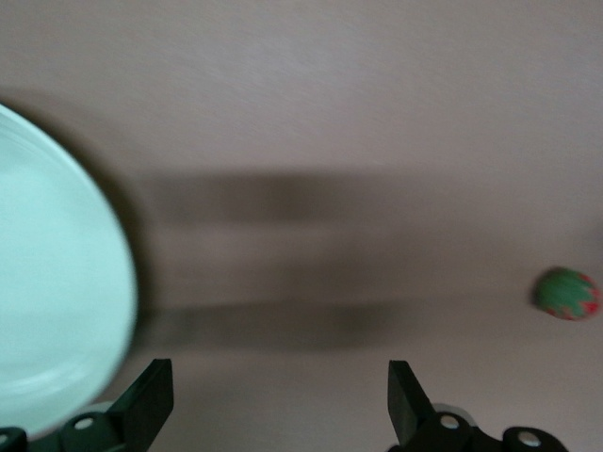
From the end effector fingertips to the mint-green plate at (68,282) it is 5 inches.
